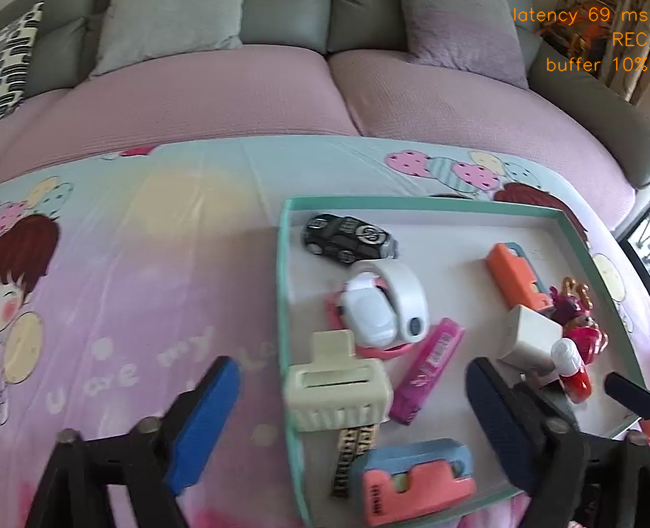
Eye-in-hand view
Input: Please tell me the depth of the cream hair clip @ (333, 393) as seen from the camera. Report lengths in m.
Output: The cream hair clip @ (333, 393) appears at a camera distance of 0.142 m.
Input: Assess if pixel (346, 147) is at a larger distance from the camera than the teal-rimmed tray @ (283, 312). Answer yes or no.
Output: yes
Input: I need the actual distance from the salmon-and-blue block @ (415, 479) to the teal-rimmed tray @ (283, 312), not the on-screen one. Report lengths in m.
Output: A string stretched from the salmon-and-blue block @ (415, 479) to the teal-rimmed tray @ (283, 312) would measure 0.120 m.
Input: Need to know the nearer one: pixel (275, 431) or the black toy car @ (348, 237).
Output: Comparing pixel (275, 431) with the black toy car @ (348, 237), the nearer to the camera is pixel (275, 431).
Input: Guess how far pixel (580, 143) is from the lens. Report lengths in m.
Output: The range from the camera to pixel (580, 143) is 0.526 m.
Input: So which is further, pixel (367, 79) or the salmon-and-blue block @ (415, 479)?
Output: Given pixel (367, 79) and the salmon-and-blue block @ (415, 479), the farther one from the lens is pixel (367, 79).
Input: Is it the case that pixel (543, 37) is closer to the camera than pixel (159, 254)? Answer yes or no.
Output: no
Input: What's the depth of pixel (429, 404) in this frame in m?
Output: The distance between the lens and pixel (429, 404) is 0.179 m.
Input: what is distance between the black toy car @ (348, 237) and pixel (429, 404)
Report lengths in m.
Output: The distance of the black toy car @ (348, 237) from pixel (429, 404) is about 0.127 m.
